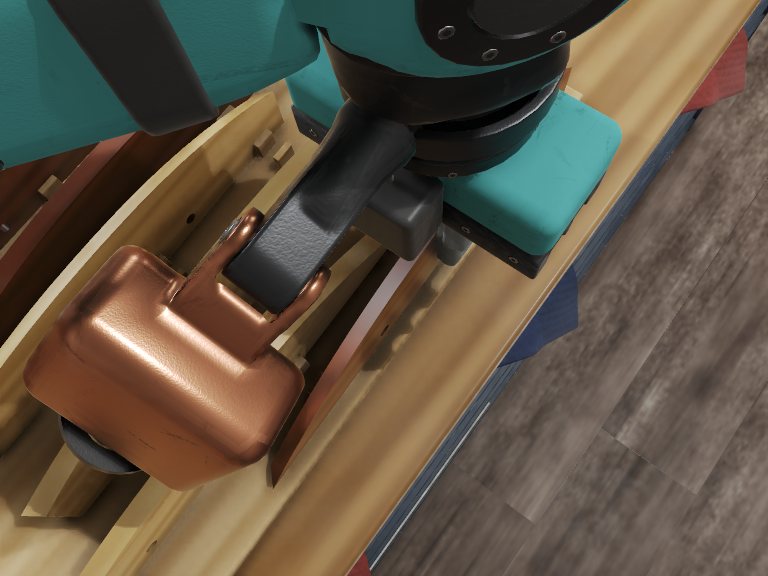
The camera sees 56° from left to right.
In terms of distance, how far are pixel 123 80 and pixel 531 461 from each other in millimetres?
1164

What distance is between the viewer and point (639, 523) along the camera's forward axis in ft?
3.847

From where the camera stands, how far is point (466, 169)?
0.742ft

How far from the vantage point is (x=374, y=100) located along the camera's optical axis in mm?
189

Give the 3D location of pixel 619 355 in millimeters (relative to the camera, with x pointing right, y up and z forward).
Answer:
(405, -116, 1256)

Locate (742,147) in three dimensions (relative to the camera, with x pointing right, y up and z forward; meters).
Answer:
(0.669, 0.262, 1.361)

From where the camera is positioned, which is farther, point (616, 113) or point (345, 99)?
point (616, 113)

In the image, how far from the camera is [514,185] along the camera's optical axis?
230 mm

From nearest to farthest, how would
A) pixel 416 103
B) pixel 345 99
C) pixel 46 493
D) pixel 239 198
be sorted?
pixel 416 103
pixel 345 99
pixel 46 493
pixel 239 198

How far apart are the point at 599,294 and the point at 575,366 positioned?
0.139 meters

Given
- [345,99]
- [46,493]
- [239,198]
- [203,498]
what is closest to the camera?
[345,99]

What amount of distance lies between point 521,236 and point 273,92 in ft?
0.775

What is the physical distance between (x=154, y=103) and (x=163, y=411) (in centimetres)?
8.8

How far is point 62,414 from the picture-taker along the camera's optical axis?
0.225 metres

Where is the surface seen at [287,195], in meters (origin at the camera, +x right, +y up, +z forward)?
(-0.025, 0.024, 0.190)

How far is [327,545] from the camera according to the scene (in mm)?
355

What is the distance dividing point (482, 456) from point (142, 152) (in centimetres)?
96.2

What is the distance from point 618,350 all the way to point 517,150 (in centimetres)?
110.1

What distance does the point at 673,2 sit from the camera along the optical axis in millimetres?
437

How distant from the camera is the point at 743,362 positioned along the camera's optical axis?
1241 mm

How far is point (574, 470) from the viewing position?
1203 mm

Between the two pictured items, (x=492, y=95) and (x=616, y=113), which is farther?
(x=616, y=113)
